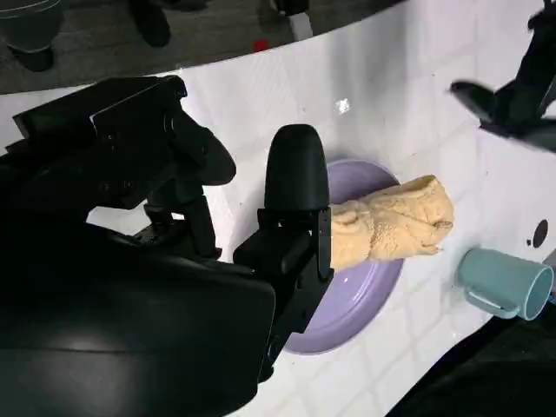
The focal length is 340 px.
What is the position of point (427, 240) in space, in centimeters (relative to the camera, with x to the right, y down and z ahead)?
(14.5, 2.8, 33.0)

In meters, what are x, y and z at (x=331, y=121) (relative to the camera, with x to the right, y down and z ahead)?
(0.048, -0.082, 0.306)

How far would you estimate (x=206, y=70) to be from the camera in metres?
0.24

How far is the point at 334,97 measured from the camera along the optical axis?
302 mm

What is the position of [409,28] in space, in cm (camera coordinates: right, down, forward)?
(12.8, -17.9, 32.7)

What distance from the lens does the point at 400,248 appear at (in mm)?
317

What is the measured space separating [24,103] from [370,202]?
0.26 metres

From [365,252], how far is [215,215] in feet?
0.44

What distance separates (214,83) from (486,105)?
0.21 meters

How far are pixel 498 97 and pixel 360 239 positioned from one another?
0.493ft

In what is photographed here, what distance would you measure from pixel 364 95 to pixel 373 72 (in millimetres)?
24

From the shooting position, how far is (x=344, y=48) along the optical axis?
29.6cm

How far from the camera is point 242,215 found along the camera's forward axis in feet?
0.92

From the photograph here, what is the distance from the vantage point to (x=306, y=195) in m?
0.11

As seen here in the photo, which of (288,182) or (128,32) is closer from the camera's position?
(288,182)

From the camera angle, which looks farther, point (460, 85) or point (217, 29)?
point (217, 29)

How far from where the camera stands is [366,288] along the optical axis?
0.38 m

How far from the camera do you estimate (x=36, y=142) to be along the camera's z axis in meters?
0.07

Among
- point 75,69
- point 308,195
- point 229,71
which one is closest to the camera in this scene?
point 308,195

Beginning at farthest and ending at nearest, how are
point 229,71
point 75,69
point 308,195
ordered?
1. point 75,69
2. point 229,71
3. point 308,195

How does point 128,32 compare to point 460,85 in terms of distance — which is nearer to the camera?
point 460,85

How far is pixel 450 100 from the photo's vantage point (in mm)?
386

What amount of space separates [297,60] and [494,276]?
15.48 inches
